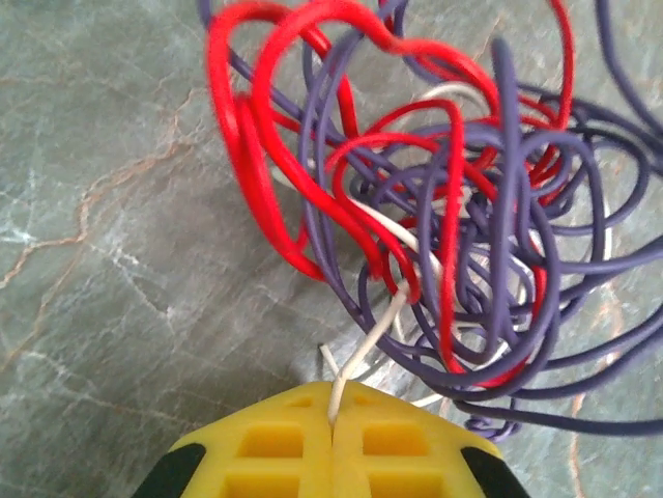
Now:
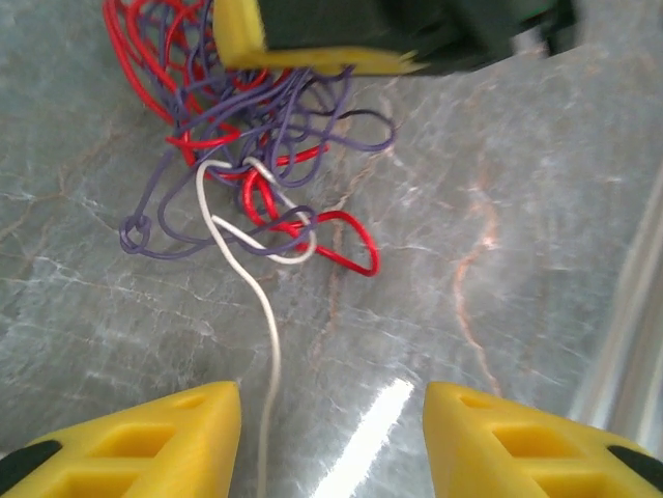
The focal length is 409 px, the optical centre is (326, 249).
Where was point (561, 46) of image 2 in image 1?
moved
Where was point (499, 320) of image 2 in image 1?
[609, 466]
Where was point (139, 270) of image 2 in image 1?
[191, 384]
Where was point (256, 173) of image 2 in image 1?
moved
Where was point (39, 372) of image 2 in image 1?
out of view
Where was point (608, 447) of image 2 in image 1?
on the gripper
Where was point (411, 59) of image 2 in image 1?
moved
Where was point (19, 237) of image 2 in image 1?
out of view
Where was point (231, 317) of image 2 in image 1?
hidden
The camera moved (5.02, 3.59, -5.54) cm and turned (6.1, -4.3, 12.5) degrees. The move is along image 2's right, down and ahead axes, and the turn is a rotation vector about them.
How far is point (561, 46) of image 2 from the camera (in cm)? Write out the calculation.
Same point in image 1: it moved, so can't triangulate
Depth ≈ 12.2 cm
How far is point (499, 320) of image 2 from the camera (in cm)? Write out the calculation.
Same point in image 1: (609, 466)
Lens distortion: small
With the camera's turn undone = (609, 466) rotated by (-6.1, 4.3, -12.5) degrees = (728, 461)
Disparity in x = 728 - 499 = 229 px
Pixels from centre = 728 - 326 = 402 px
Depth = (focal length * move right - pixels from centre * move ahead) / disparity = (409 * 5.02 - 402 * (-5.54)) / 229 = (2053.18 - (-2227.08)) / 229 = 4280.26 / 229 = 18.7 cm
